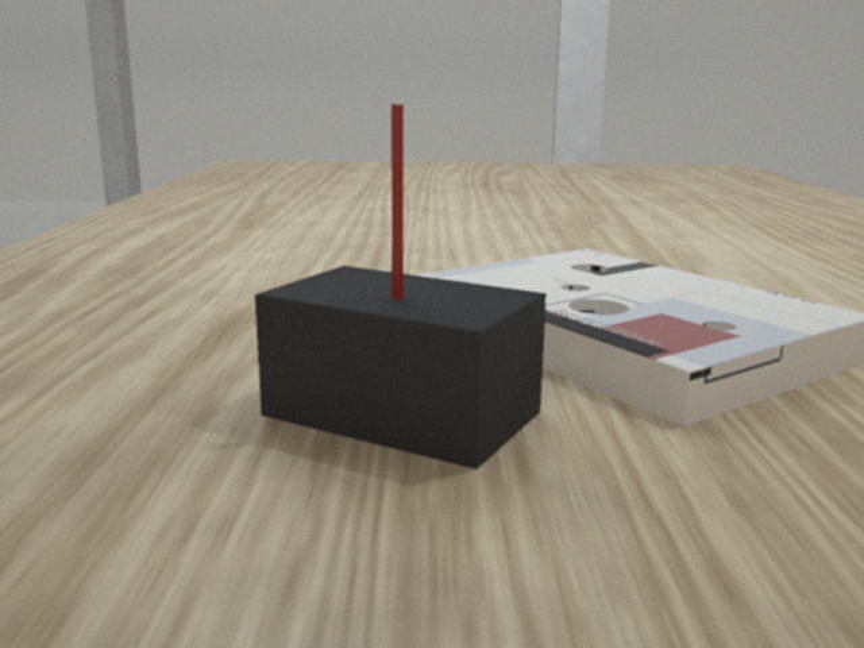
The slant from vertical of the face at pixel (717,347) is 90°.
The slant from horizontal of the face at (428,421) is 90°.
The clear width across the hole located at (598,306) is 0.028 m.
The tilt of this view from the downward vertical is 73°.
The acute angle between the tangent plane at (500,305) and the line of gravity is 90°.
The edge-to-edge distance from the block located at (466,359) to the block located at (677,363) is 0.035 m.
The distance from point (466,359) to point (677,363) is 0.093 m.
